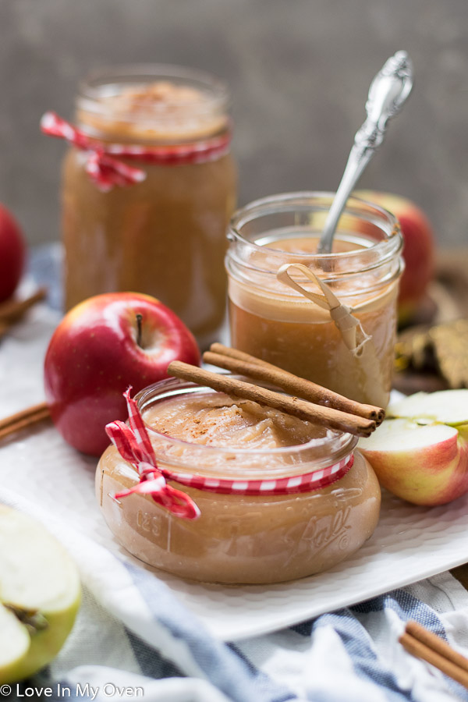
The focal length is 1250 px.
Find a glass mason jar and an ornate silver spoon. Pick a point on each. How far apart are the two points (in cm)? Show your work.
Glass mason jar: pixel (241, 517), depth: about 46.7 cm
Ornate silver spoon: pixel (370, 132), depth: about 56.3 cm
Difference in the image plane: about 17.1 cm
Depth difference = 56.3 - 46.7 = 9.6 cm
Total distance = sqrt(difference in the image plane^2 + depth difference^2) = sqrt(17.1^2 + 9.6^2) = 19.6 cm
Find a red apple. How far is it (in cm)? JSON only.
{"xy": [108, 361], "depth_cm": 54.3}
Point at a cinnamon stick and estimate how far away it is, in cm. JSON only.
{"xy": [274, 400], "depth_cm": 50.0}
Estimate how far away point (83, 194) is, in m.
0.649
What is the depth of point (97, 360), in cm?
54.3
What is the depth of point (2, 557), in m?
0.449
